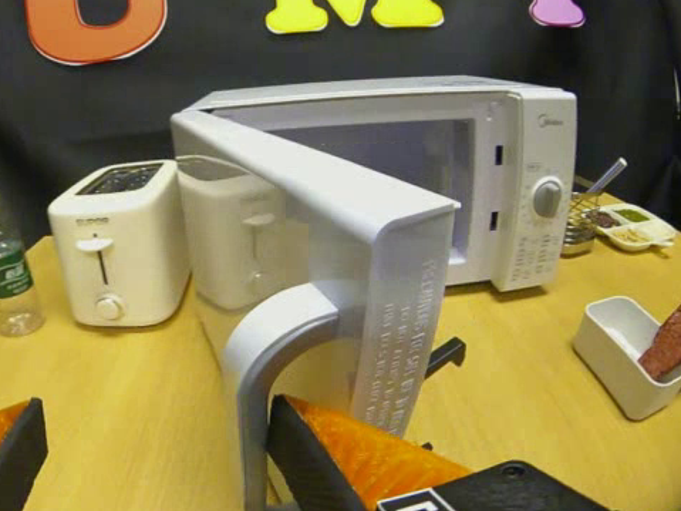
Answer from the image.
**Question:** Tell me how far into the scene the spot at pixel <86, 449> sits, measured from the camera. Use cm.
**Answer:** 26.9 cm.

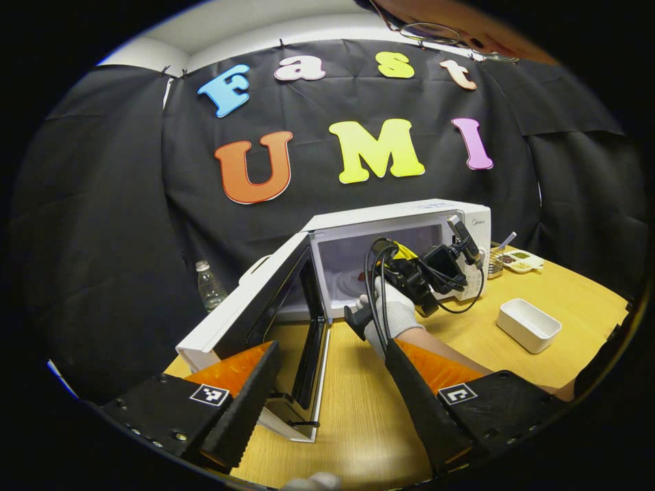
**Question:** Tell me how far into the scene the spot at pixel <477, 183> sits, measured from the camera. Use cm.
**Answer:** 72.5 cm.

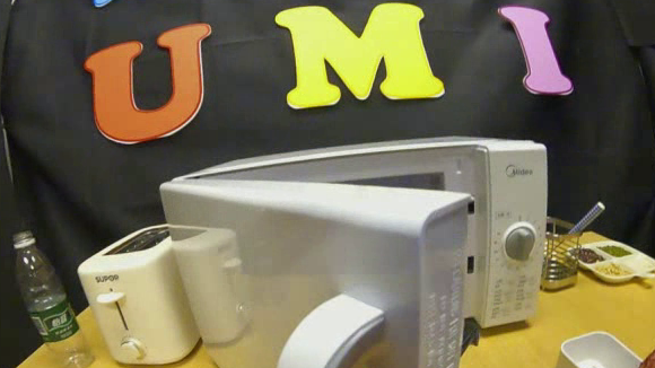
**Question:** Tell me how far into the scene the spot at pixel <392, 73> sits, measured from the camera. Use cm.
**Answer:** 75.5 cm.

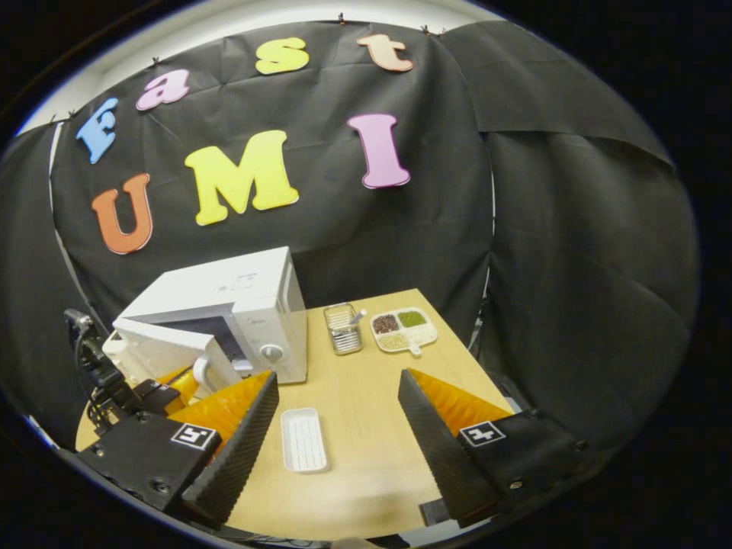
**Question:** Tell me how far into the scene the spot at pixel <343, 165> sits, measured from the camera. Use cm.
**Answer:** 72.0 cm.

